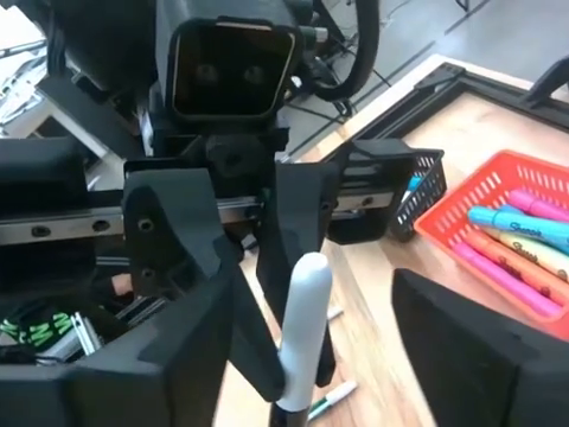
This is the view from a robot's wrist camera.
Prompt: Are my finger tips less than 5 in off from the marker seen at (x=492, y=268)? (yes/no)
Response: No.

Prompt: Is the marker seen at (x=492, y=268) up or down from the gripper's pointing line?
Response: Down.

